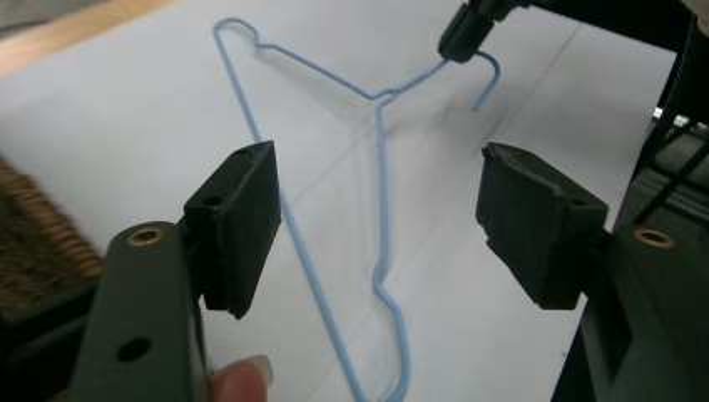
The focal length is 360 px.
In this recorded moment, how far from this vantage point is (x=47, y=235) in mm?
118

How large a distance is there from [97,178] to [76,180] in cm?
1.4

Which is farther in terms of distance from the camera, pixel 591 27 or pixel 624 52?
pixel 591 27

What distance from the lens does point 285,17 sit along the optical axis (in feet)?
1.346

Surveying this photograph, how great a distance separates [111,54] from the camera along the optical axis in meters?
0.353

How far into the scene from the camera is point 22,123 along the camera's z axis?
0.956 feet

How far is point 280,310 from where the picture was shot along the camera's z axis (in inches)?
8.58

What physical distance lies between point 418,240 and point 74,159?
10.46 inches

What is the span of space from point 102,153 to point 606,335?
1.077 feet

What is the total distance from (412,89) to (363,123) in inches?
2.73

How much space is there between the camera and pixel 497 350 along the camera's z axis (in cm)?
21.2

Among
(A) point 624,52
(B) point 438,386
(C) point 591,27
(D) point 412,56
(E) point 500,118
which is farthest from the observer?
(C) point 591,27

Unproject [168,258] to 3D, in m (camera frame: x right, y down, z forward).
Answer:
(-0.035, 0.011, 0.068)

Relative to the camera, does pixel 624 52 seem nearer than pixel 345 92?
No

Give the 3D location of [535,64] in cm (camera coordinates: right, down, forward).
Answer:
(19.7, -14.6, 38.6)

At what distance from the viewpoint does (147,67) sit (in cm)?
34.4

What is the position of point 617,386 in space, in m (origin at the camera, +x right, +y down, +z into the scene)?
(0.044, 0.031, 0.060)

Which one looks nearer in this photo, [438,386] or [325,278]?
[438,386]

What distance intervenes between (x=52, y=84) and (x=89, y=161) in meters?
0.112

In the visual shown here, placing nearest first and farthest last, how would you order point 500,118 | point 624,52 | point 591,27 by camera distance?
point 500,118
point 624,52
point 591,27

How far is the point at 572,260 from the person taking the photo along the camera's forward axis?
0.080 metres

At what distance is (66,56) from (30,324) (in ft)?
1.293

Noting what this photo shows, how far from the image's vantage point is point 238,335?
0.208m
